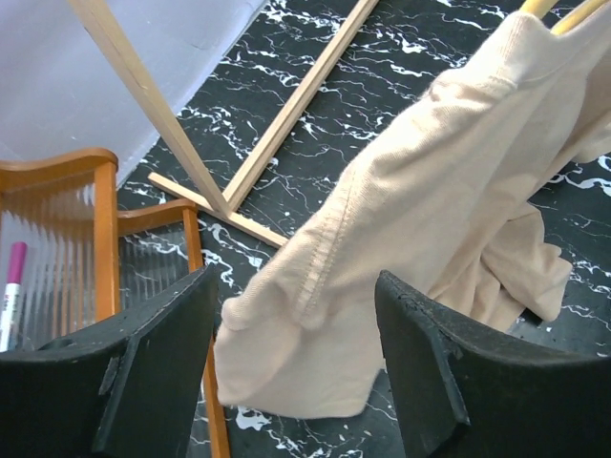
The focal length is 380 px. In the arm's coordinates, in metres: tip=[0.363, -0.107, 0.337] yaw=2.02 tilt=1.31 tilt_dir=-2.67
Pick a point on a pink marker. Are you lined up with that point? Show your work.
Pink marker: at (20, 248)
Where the gripper would land, going straight down: (322, 362)
Error right in the image ≈ -0.284 m
Error up in the image ≈ 0.089 m
Image right, in the arm's axes = (cos(yaw), sin(yaw)) = (cos(2.02), sin(2.02)) = (-0.434, 0.901)
Image up, in the arm's axes = (-sin(yaw), cos(yaw)) = (-0.901, -0.434)
Move = error right * image right + error up * image up = -0.284 * (-0.434, 0.901) + 0.089 * (-0.901, -0.434) = (0.043, -0.295) m
Target = tip + move = (0.363, -0.107) + (0.043, -0.295) = (0.406, -0.402) m
Distance to move = sqrt(0.043^2 + (-0.295)^2) = 0.298 m
Lined up (within 0.02 m)? 0.298 >= 0.02, so no
